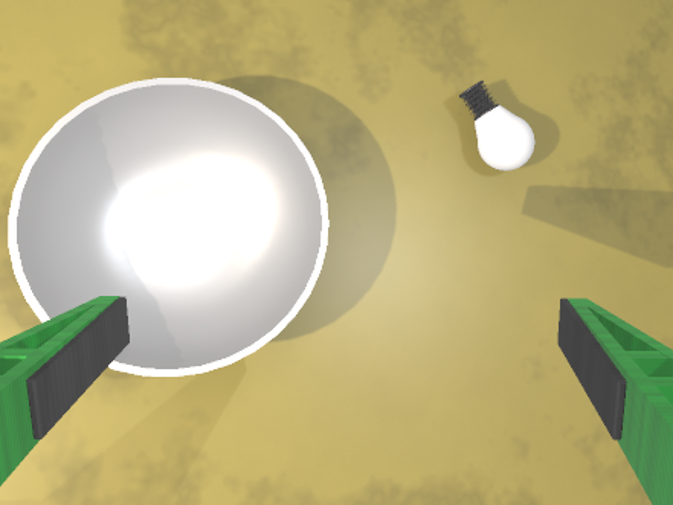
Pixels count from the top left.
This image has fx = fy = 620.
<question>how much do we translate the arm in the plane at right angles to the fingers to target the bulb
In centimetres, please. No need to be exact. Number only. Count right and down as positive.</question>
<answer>7, -2</answer>
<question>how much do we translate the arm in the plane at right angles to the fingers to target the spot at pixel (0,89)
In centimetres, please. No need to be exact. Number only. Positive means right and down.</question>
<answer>-17, -4</answer>
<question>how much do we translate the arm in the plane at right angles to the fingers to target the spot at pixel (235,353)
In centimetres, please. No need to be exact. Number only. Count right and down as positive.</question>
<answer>-5, 6</answer>
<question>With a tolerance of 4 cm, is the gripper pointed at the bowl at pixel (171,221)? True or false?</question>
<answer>False</answer>
